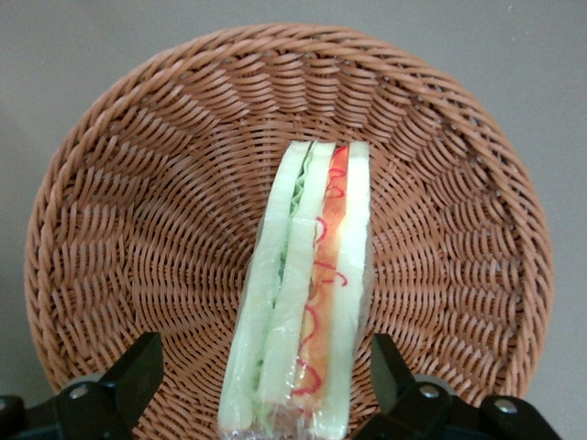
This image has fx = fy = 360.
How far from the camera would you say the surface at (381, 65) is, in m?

0.175 meters

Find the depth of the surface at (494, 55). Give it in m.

0.227 meters

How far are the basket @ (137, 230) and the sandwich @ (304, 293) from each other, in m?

0.144 meters

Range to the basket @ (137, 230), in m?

0.237 meters

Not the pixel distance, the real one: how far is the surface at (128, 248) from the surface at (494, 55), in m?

0.271 meters

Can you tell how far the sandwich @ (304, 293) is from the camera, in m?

0.147 meters

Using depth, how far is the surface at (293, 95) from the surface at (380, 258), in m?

0.116 meters

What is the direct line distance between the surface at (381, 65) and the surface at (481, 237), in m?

0.113 meters

